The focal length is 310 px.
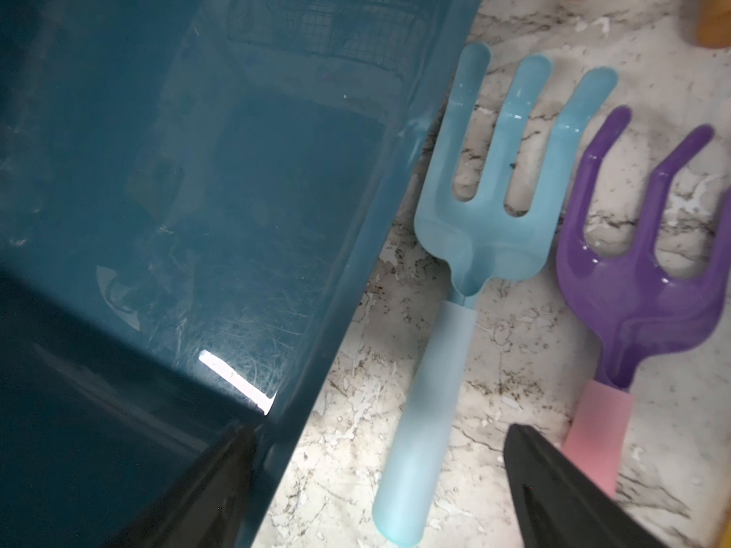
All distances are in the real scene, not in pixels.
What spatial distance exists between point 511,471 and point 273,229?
0.447 feet

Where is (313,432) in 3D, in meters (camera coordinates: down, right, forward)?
(0.079, -0.028, 0.165)

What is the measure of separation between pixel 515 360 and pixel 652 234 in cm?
8.1

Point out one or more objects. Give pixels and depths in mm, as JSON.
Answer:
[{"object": "pale blue fork", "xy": [478, 222], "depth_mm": 147}, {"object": "purple rake", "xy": [643, 284], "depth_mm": 135}]

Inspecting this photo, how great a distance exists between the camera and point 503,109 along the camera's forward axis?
0.15m

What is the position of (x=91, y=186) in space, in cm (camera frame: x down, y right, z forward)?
(-4.4, -14.9, 16.9)

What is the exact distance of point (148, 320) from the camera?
16.7cm

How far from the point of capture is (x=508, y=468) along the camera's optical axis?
9.5cm

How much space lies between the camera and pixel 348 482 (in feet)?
0.53

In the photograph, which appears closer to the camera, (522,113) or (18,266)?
(522,113)

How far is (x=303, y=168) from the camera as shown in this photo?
15.5 centimetres

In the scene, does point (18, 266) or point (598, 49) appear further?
point (18, 266)

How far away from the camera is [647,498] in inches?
5.50

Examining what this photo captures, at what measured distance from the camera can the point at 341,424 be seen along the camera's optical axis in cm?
16.3

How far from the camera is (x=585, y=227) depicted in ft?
0.48

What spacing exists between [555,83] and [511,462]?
16.0 cm

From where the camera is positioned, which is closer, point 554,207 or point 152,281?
point 554,207

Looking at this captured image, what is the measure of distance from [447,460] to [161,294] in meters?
0.17
